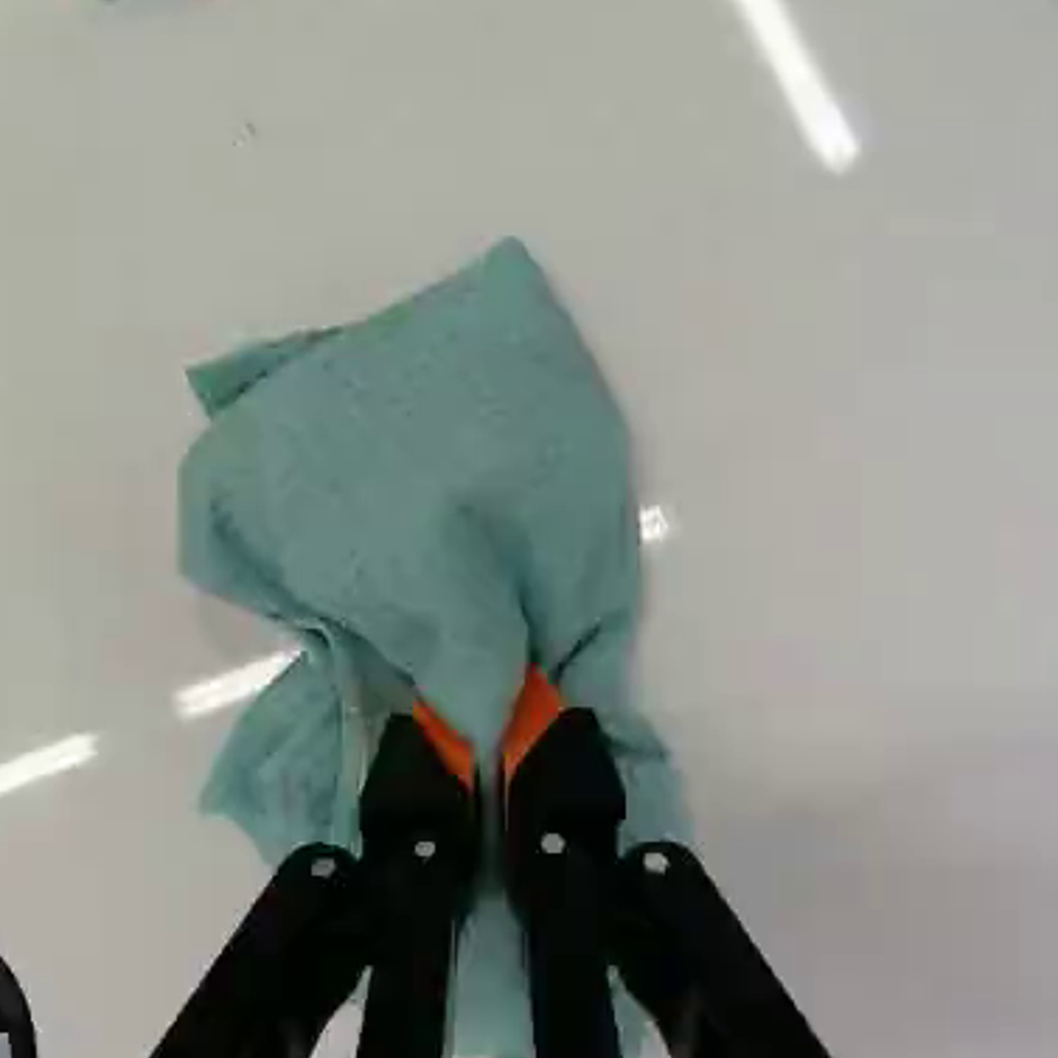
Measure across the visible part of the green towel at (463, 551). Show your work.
Actual span ≈ 14.3 cm
Opposite edges: (188, 576), (635, 536)
Apparent span = sqrt((635 - 188)^2 + (576 - 536)^2) = 449 px
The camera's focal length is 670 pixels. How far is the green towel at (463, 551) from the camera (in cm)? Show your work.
Depth = focal length * actual span / apparent span = 670 * 14.3 / 449 = 21.3 cm
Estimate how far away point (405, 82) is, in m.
0.257
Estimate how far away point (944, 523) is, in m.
0.191
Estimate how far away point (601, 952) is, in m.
0.108
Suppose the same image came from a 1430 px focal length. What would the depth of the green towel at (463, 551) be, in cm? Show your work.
Depth = focal length * actual span / apparent span = 1430 * 14.3 / 449 = 45.5 cm
